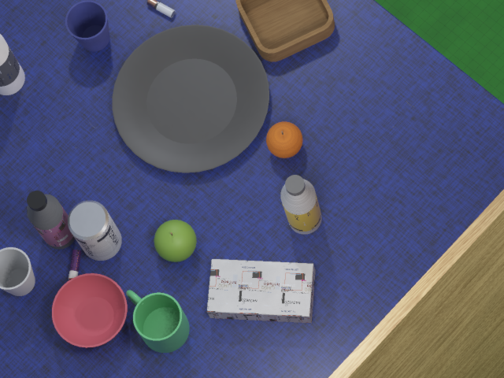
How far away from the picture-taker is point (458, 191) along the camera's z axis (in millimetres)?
3056

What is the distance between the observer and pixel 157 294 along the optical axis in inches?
117.28

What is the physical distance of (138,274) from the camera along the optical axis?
3075 millimetres

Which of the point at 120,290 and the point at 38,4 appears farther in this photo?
the point at 38,4

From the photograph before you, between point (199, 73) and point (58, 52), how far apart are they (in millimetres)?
249

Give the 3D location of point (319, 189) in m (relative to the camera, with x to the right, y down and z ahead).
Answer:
(0.110, 0.001, 3.086)

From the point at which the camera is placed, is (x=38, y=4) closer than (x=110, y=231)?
No

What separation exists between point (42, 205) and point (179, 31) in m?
0.430

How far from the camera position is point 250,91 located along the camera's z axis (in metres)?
3.144

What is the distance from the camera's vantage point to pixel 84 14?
3.191m

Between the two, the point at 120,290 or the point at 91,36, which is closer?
the point at 120,290

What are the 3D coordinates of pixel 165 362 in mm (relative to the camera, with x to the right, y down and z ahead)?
(-137, 277, 3022)

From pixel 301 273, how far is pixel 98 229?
32.7 cm

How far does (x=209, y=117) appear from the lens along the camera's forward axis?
10.317ft

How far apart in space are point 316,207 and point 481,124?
31.8cm

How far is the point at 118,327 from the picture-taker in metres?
3.027

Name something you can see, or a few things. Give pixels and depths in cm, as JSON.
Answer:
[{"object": "bottle", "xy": [49, 220], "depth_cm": 298.2}, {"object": "bowl", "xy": [89, 310], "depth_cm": 306.1}]

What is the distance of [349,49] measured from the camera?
10.365 ft
